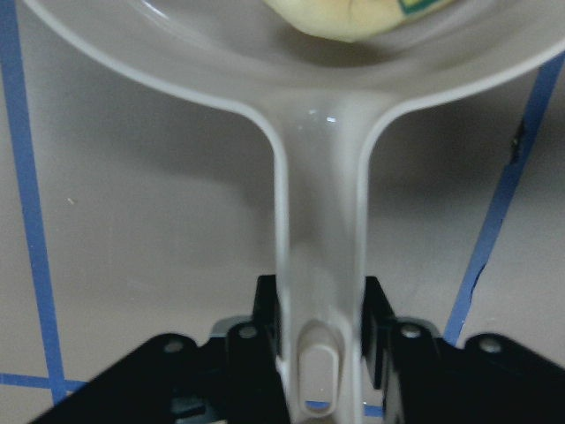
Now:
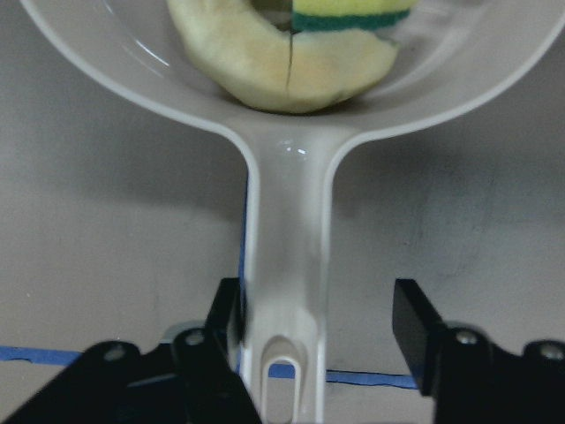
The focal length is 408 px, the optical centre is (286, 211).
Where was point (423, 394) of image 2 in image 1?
on the gripper
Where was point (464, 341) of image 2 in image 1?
on the gripper
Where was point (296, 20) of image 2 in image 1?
out of view
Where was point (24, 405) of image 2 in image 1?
on the gripper
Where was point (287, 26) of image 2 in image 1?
out of view
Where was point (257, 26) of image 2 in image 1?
out of view
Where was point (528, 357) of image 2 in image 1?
on the gripper
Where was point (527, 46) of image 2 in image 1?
out of view
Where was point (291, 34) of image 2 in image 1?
out of view
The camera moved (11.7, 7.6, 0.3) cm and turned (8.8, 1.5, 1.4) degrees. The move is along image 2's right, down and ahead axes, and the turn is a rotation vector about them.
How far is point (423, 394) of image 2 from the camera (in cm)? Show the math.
Match in image 1: it moves with the camera, so can't triangulate
Depth by eye ≈ 11.6 cm
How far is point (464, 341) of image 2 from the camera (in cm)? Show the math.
Match in image 1: it moves with the camera, so can't triangulate
Depth by eye ≈ 10.2 cm
